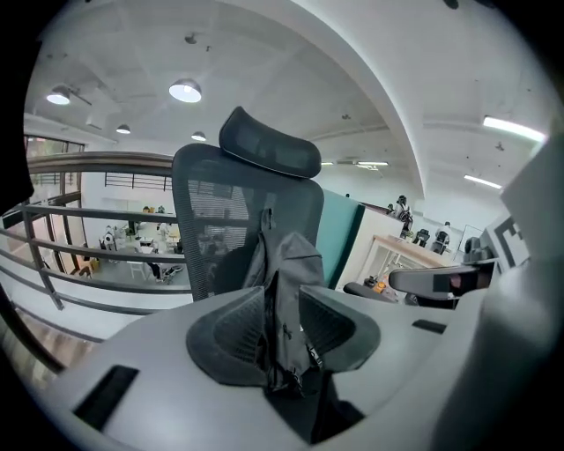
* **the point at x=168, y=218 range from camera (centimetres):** 42
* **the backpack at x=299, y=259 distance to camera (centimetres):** 32
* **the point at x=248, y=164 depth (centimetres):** 35
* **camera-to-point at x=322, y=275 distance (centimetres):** 34
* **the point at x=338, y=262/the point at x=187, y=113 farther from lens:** point at x=187, y=113
